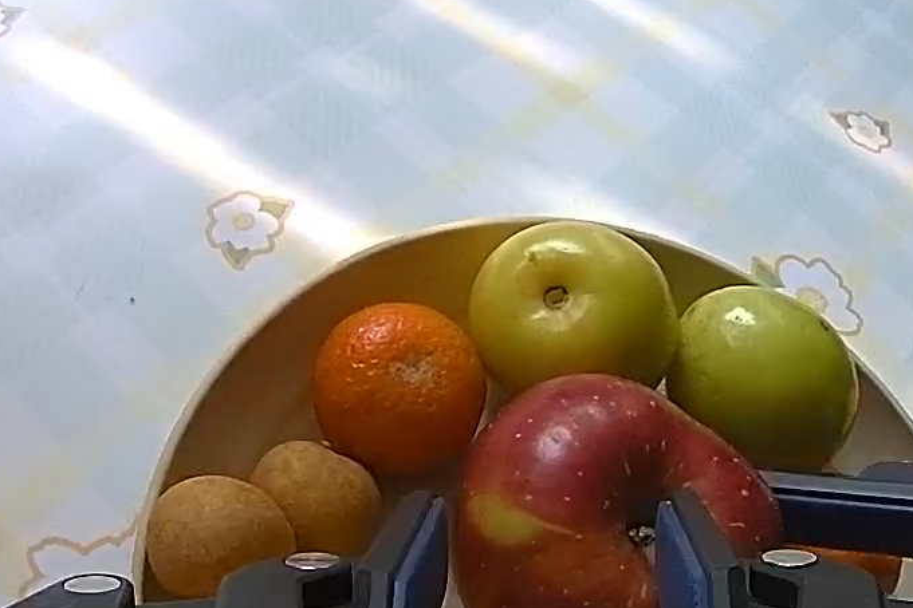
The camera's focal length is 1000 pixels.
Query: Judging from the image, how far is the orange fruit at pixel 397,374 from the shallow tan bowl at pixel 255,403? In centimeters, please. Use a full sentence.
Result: In the real scene, the orange fruit at pixel 397,374 and the shallow tan bowl at pixel 255,403 are separated by 3.1cm, point to point.
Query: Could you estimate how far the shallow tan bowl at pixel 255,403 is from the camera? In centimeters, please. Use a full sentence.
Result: Along the camera's viewing axis, the shallow tan bowl at pixel 255,403 is 20.1cm out.
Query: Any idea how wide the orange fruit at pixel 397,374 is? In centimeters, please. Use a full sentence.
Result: A grasp on the orange fruit at pixel 397,374 requires a jaw opening of about 3.6cm.
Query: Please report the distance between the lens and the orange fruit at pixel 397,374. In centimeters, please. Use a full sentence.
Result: In camera coordinates, the orange fruit at pixel 397,374 has a depth of 20.1cm.
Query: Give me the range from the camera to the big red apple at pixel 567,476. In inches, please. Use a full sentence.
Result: The camera is separated from the big red apple at pixel 567,476 by 6.2in.
